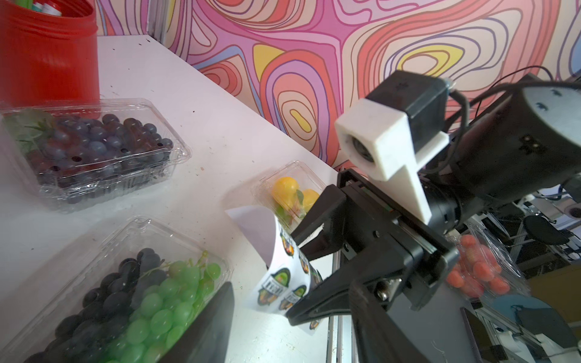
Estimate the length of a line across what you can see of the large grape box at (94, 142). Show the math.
True span: about 12.9 cm
Opposite edges: (90, 104), (101, 202)
Apparent span = sqrt((101 - 90)^2 + (202 - 104)^2) = 99 px
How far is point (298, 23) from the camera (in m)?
0.556
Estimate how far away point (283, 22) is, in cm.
56.3
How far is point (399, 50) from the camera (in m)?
0.534
